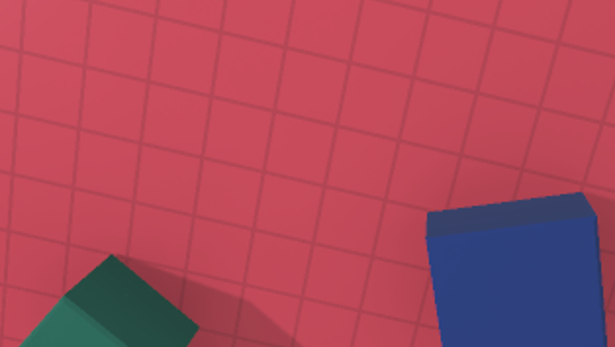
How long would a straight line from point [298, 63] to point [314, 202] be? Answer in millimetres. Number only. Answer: 30
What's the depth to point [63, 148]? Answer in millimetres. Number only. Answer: 181
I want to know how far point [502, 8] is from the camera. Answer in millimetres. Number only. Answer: 159
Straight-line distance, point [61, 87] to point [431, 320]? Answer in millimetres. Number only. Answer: 94
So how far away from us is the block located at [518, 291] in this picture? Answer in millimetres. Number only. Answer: 152
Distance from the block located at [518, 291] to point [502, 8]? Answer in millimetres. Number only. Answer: 56
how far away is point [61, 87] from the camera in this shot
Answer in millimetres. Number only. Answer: 178
